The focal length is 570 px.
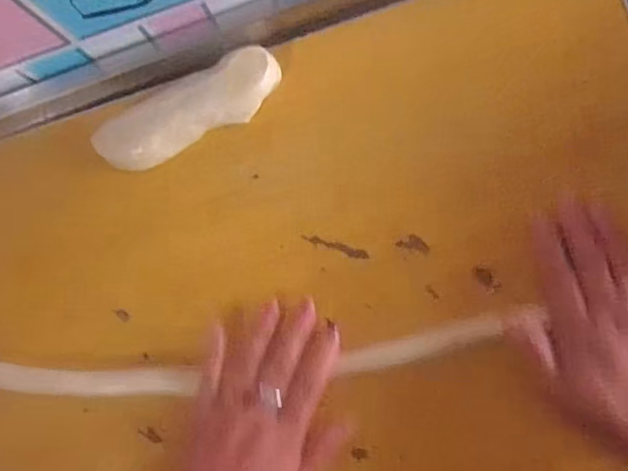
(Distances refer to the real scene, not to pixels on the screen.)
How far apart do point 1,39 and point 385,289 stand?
0.321 meters

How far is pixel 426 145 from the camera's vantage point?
432 mm

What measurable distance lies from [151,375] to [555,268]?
312 millimetres

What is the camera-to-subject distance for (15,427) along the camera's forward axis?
17.61 inches

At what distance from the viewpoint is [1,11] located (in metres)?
0.356

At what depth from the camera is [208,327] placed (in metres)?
0.434

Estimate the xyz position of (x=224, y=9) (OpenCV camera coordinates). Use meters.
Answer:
(-0.067, -0.169, 0.426)

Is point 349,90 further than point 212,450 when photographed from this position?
Yes

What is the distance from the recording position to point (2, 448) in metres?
0.451

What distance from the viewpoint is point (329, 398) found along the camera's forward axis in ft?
1.330

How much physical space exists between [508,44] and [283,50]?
169 millimetres

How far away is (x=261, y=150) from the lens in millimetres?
441

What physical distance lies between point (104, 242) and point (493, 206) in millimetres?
302

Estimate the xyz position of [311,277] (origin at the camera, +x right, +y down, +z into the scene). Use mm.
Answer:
(-2, 32, 430)

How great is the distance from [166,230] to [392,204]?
17.7 centimetres

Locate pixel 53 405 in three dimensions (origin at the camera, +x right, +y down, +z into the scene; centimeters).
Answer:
(-20.5, 13.4, 44.7)

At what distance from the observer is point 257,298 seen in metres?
0.429

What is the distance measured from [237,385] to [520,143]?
269 mm

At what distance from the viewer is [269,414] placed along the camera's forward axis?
1.289 feet

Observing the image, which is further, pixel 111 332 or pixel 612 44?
pixel 111 332
